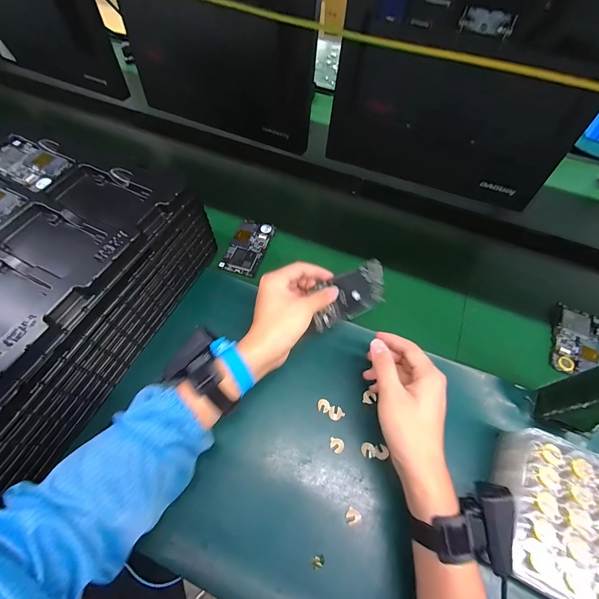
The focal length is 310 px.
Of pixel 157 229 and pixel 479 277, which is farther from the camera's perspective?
pixel 479 277

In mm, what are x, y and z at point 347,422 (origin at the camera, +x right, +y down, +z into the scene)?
(64, 164, 418)

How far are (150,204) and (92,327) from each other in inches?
6.62

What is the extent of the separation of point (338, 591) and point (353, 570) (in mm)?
24

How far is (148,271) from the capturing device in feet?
1.357

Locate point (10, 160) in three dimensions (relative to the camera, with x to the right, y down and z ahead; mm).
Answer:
(-419, -202, 456)

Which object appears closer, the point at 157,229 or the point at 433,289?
the point at 157,229

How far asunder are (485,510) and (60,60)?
3.589 feet

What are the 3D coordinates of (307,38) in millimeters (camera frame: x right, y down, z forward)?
(12, -408, 492)

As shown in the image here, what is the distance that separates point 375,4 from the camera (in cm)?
42.7

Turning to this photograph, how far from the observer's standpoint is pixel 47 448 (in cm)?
36.9

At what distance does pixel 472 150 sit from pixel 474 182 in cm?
5.5

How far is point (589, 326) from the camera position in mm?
508

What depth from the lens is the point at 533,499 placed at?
0.321 metres

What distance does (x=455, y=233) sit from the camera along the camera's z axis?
1.992 feet

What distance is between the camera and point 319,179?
2.173ft

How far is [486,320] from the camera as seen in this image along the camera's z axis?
0.504 metres

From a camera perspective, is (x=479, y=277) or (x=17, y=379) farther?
(x=479, y=277)

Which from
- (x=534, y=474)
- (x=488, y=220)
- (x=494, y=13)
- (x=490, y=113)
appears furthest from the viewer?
(x=488, y=220)

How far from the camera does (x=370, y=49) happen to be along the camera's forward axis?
1.492 ft

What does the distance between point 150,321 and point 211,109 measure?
460 millimetres

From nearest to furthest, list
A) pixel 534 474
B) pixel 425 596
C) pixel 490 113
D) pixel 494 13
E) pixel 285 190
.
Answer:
pixel 425 596, pixel 534 474, pixel 494 13, pixel 490 113, pixel 285 190

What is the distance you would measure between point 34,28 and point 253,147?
1.757ft
